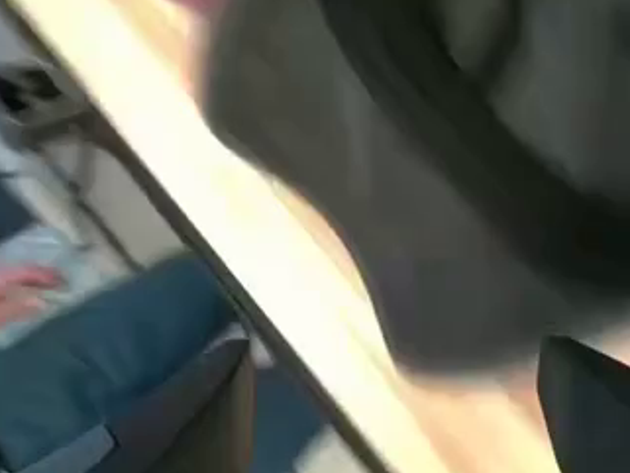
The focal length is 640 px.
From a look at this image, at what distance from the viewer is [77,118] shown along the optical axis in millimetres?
410

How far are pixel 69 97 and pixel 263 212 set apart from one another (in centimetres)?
16.6

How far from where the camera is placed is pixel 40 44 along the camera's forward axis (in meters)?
0.41

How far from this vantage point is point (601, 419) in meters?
0.08

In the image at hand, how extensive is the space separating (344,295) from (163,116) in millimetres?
139

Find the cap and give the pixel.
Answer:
[548, 93]

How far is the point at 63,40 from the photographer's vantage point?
1.291ft

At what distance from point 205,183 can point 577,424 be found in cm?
28.4

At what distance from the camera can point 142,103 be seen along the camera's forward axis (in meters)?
0.36

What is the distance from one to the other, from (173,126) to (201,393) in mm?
284

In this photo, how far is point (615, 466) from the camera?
0.08 meters

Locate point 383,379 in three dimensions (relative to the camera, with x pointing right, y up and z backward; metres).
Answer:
(0.035, -0.071, -0.314)

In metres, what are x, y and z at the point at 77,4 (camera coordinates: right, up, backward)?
(-0.131, 0.129, -0.368)

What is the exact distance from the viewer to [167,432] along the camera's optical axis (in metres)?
0.07

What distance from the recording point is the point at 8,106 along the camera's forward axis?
1.385 feet
